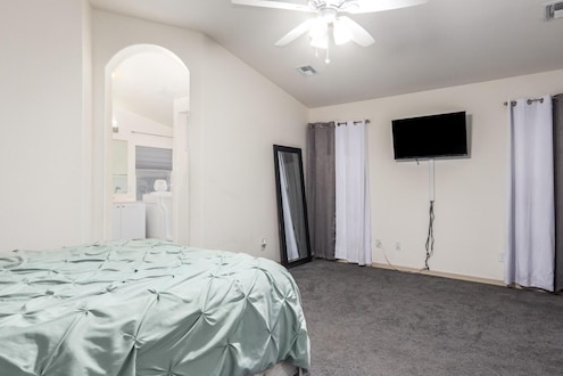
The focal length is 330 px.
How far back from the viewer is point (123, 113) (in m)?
6.43

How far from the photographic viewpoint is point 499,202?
3.74 meters

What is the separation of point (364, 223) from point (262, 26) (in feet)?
9.54

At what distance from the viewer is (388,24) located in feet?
9.68

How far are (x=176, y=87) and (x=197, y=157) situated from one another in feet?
7.66

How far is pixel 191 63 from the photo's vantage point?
11.6 feet

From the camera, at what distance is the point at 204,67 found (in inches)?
141

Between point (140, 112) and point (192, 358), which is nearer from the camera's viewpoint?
point (192, 358)

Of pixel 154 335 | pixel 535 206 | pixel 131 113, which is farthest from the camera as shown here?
pixel 131 113

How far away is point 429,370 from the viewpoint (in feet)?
6.62

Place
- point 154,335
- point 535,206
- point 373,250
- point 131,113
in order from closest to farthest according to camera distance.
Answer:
point 154,335
point 535,206
point 373,250
point 131,113

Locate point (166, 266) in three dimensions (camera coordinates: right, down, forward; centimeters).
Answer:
(-57, 39, 167)

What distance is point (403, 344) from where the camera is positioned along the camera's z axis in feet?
7.71

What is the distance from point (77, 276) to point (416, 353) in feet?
6.86

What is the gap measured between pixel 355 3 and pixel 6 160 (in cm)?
263

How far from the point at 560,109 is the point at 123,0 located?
172 inches

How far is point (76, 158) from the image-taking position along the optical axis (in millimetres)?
2809

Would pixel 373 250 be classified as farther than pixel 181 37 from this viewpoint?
Yes

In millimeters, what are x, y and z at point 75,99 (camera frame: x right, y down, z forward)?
(-1716, -738, 2780)

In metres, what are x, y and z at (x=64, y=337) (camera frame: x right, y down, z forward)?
(-0.60, 0.41, 0.93)

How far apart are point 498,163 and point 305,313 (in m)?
2.82

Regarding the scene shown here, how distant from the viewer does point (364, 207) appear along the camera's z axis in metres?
4.69

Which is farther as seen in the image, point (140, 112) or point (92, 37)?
point (140, 112)
